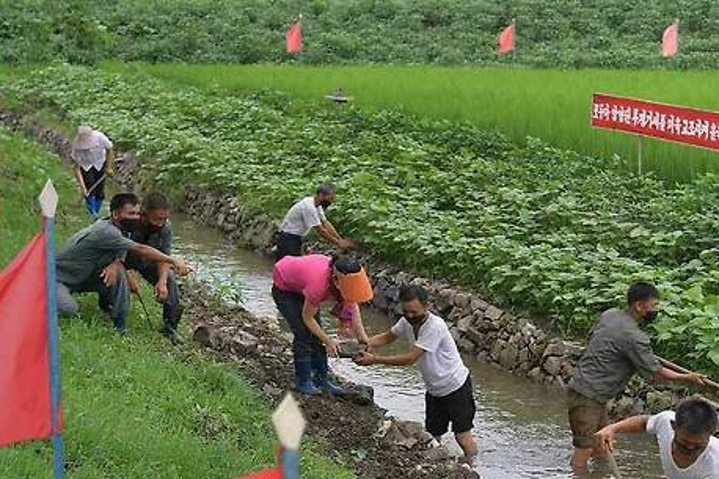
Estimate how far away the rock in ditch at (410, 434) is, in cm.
834.4
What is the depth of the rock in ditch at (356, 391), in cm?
904.7
